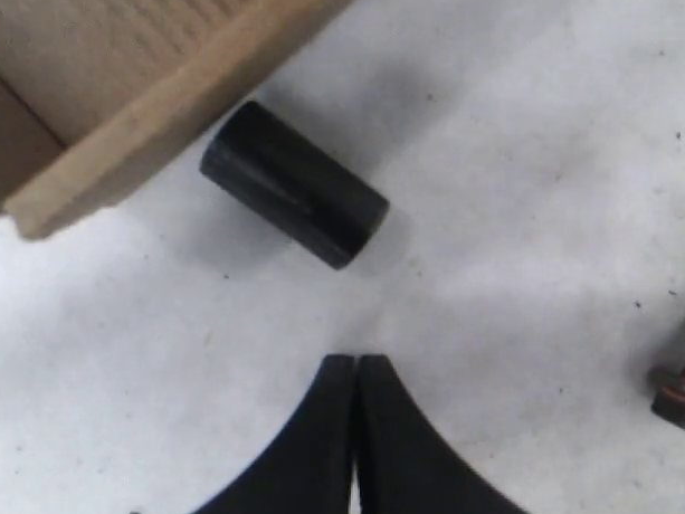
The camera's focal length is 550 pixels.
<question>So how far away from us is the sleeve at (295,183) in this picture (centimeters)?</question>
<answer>10.2 centimeters</answer>
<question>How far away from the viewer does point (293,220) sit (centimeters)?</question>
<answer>10.3 centimeters</answer>
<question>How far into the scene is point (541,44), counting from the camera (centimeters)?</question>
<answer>11.4 centimeters</answer>
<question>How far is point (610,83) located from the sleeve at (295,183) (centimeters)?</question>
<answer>7.0 centimeters</answer>
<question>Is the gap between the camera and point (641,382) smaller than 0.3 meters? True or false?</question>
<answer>True</answer>
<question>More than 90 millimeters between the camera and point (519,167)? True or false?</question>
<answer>True</answer>
